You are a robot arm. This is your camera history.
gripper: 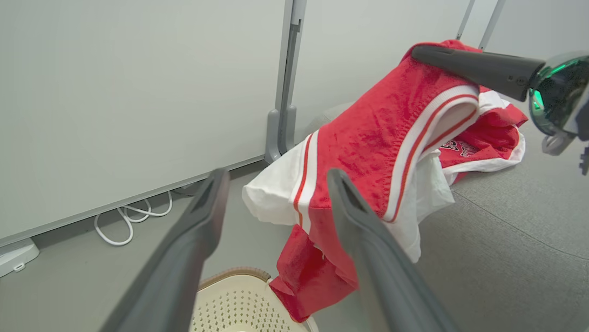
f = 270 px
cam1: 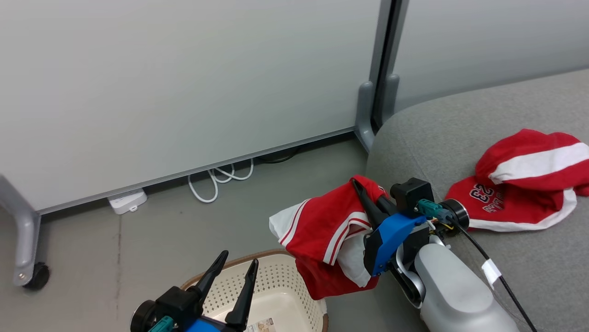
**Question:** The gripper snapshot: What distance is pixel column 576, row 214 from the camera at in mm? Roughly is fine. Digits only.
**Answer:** 354

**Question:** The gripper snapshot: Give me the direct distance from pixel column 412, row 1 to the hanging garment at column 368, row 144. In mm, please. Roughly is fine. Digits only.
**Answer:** 1062

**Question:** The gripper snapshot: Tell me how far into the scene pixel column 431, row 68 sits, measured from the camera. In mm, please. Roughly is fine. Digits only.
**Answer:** 192

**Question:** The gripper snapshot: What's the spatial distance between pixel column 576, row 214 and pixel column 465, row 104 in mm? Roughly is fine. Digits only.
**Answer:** 349

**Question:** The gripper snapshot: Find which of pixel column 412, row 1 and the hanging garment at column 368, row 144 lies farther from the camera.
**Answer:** pixel column 412, row 1

